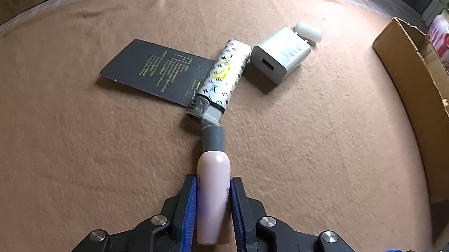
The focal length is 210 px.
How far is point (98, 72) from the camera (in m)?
0.150
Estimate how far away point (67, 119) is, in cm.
13.2
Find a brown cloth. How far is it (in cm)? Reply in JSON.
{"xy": [56, 153], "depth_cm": 12.1}
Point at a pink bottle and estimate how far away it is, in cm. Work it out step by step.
Position in the image: (213, 164)
Edge pixels: (198, 184), (229, 185)
Size in pixels = sqrt((229 - 198)**2 + (185 - 184)**2) = 31 px
True size ~ 1.8 cm
Distance = focal length * true size / size in pixels = 210 * 1.8 / 31 = 12.2 cm
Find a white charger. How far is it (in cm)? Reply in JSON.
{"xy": [283, 51], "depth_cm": 15.1}
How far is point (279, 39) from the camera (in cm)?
15.6
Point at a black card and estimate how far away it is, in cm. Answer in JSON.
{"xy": [170, 74], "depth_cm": 15.4}
